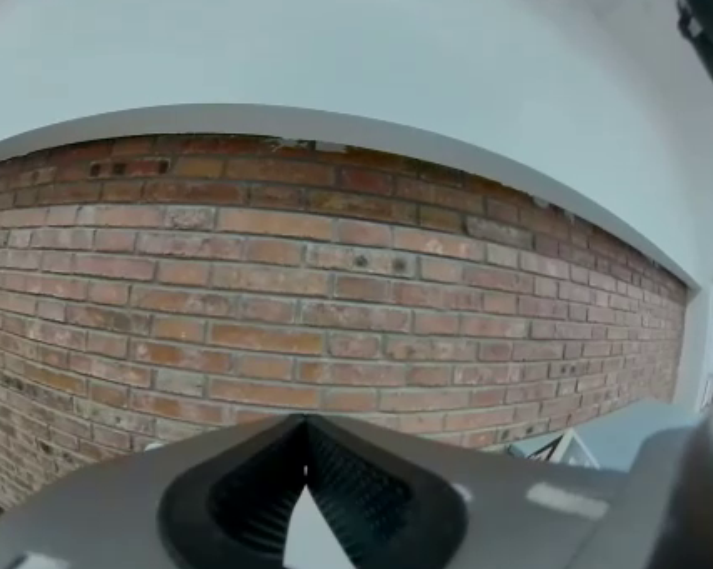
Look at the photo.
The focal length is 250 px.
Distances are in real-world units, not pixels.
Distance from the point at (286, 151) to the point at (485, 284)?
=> 53.6 centimeters.
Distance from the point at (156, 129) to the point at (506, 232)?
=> 82.3 centimeters.
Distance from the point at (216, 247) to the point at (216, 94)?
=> 27.9 centimeters.
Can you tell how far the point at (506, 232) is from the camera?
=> 61.2 centimeters.
